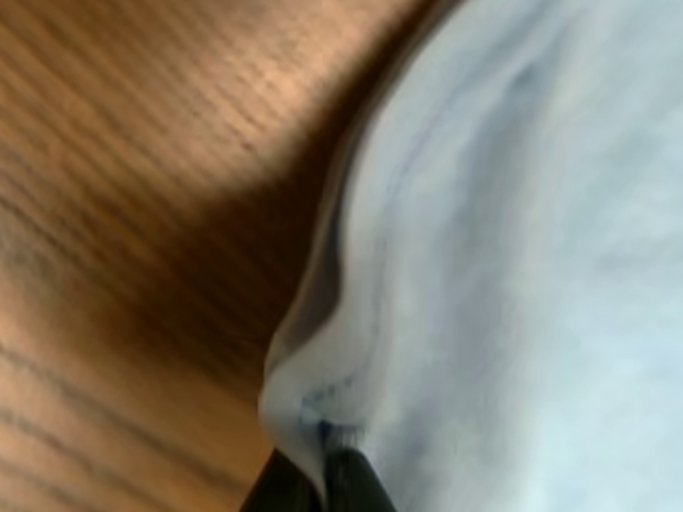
What's the depth of point column 609, row 482 in this frame? [cm] Reply in plain English.
The estimated depth of point column 609, row 482 from the camera is 14.6 centimeters.
Say the depth of point column 671, row 444. [cm] Reply in plain English.
The camera depth at point column 671, row 444 is 14.7 centimeters.
Point column 581, row 504 — depth? [cm] Reply in plain English.
The camera depth at point column 581, row 504 is 14.4 centimeters.
Estimate how far from the lens point column 230, row 218 is. [cm] Reply in plain English.
Point column 230, row 218 sits 10.4 centimeters from the camera.
I need the actual distance from point column 150, row 468 to point column 291, row 212, not the on-screen one. [cm] Reply in plain English.
The distance of point column 150, row 468 from point column 291, row 212 is about 5.3 centimeters.
Could you work out the distance between point column 470, row 224 and point column 609, row 482? [cm] Reply in plain English.
From point column 470, row 224 to point column 609, row 482 it is 7.3 centimeters.
